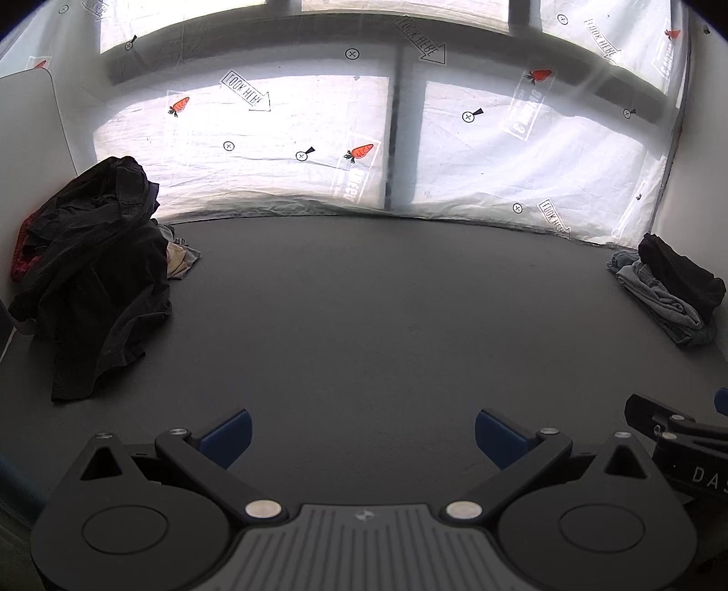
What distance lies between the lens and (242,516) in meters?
0.055

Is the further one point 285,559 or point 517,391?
point 517,391

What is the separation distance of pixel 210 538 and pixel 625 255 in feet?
2.814

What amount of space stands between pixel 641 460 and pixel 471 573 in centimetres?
6.1

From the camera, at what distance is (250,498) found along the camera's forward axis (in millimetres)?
62

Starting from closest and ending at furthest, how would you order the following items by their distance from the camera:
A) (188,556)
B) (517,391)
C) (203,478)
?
(188,556) < (203,478) < (517,391)

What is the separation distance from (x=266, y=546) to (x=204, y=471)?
0.031 m

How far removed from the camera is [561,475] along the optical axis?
0.079m

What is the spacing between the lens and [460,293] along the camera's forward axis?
542 millimetres

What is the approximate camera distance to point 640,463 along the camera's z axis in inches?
2.49

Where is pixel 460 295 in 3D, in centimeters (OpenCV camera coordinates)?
(13.9, -4.3, 53.7)

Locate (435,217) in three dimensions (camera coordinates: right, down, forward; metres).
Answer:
(0.146, -0.252, 0.777)

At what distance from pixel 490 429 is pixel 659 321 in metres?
0.674

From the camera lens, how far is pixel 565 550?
42 millimetres

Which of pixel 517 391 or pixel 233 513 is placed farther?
pixel 517 391

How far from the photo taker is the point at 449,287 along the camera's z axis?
0.552m

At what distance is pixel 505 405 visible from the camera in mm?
378

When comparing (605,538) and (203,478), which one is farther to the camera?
(203,478)

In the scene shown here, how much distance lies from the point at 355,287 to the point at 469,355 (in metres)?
0.210

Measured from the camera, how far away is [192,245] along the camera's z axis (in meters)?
0.629

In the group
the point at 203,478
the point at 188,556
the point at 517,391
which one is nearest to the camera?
the point at 188,556

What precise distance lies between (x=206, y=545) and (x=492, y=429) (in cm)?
10.3

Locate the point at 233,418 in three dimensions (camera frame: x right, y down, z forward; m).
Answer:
(-0.052, 0.036, 0.113)
